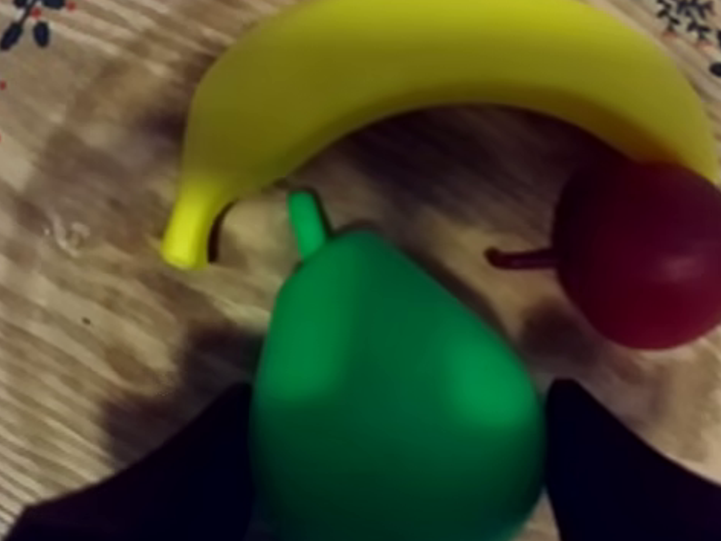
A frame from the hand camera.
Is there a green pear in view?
yes

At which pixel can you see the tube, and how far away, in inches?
I can't find the tube in this picture.

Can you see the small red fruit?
yes

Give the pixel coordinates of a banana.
(430, 57)

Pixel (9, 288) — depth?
approximately 5.5 inches

